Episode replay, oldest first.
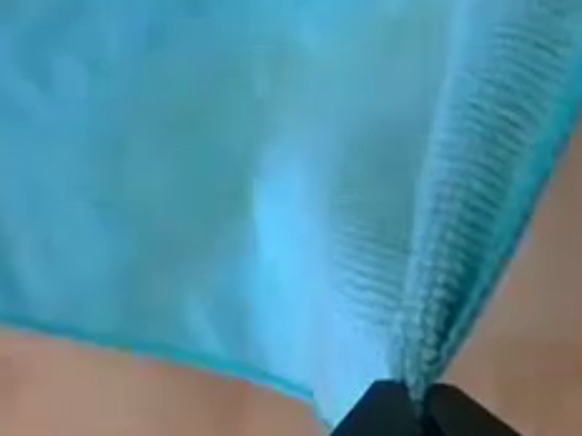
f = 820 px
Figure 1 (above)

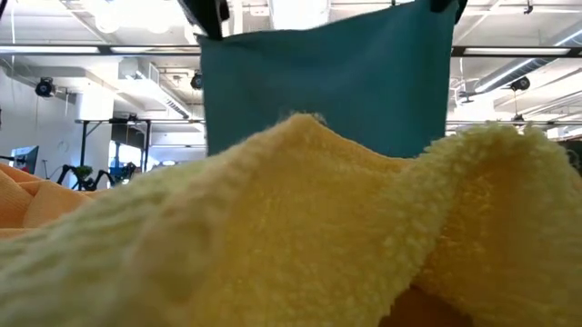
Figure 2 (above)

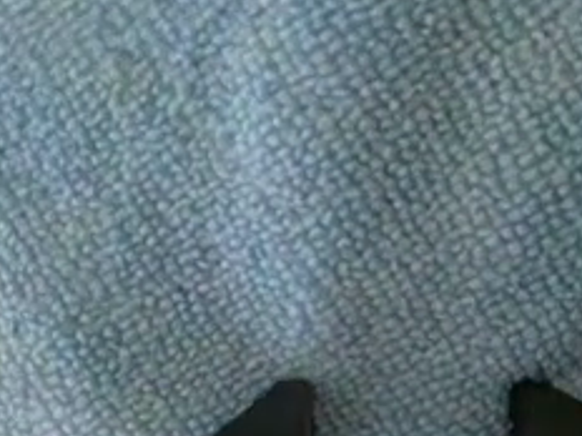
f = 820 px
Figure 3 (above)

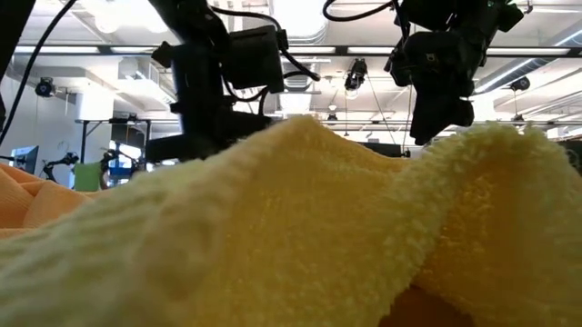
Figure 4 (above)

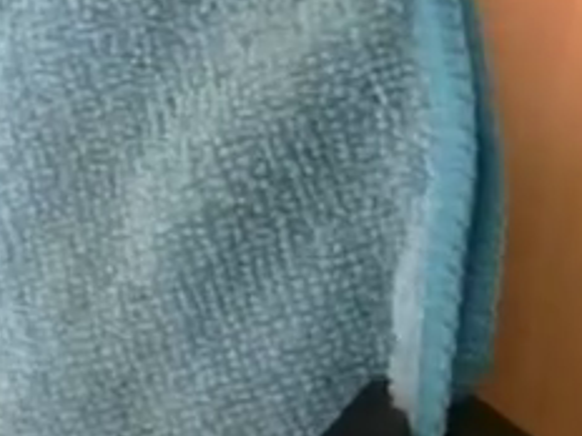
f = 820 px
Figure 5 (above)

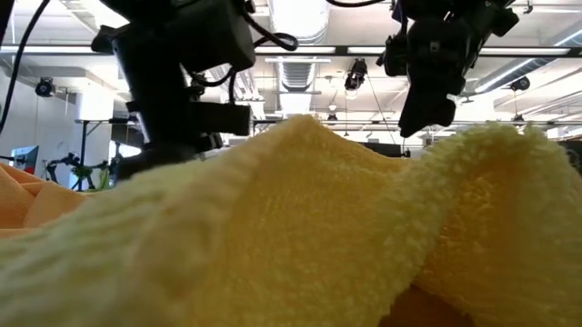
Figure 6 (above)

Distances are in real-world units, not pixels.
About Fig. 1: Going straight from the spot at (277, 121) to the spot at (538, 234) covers 108 millimeters.
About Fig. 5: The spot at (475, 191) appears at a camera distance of 105 millimeters.
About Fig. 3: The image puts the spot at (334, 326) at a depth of 90 millimeters.
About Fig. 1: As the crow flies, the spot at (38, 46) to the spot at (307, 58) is 106 millimeters.
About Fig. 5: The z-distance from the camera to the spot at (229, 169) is 116 millimeters.
